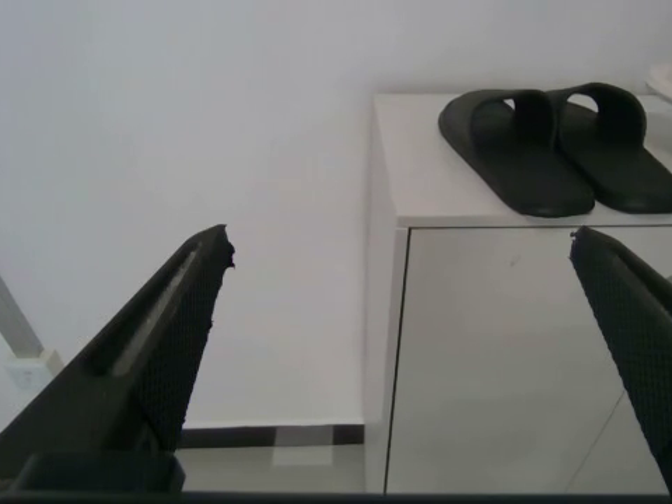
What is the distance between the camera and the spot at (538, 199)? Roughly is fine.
Around 273 mm.

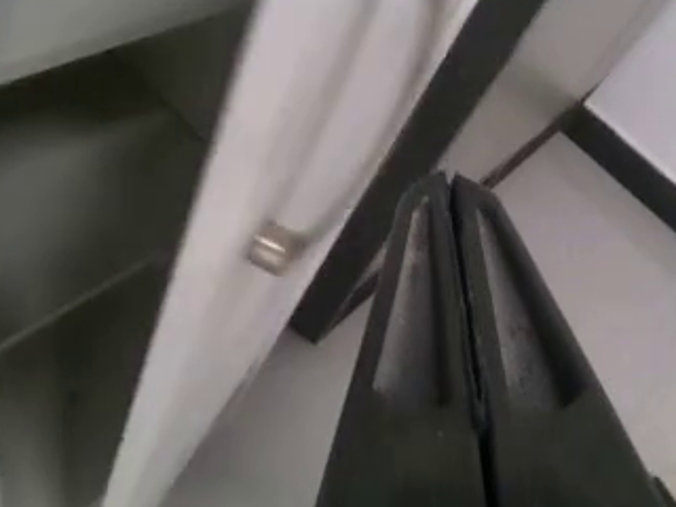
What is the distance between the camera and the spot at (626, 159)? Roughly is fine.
Around 1104 mm.

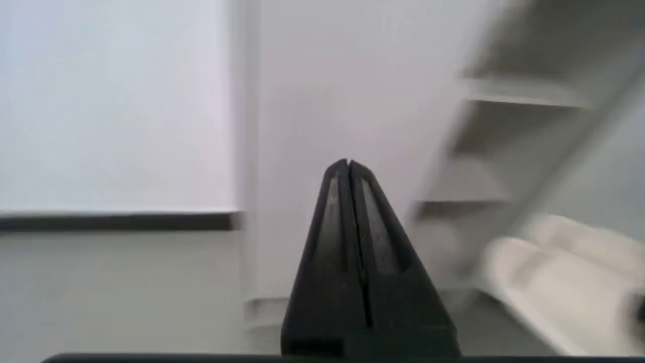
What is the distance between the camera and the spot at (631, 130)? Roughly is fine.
Around 368 mm.

